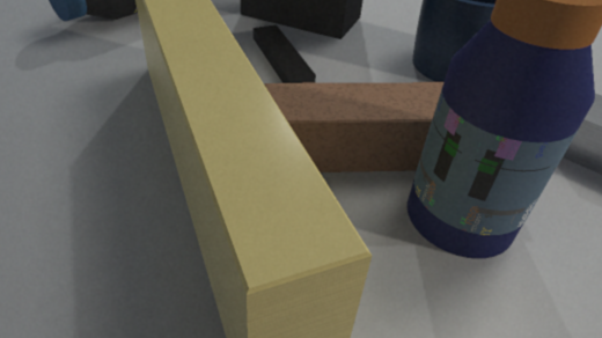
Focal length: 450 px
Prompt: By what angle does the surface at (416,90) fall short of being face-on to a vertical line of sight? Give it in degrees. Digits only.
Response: 0

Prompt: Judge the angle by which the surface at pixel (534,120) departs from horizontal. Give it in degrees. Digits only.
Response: 89

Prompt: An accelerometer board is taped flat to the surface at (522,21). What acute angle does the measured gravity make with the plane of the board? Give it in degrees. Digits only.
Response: 0

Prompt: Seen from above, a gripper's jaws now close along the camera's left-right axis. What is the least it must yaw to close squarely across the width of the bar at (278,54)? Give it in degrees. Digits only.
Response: 25

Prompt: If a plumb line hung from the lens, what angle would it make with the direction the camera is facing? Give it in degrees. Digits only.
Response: 47

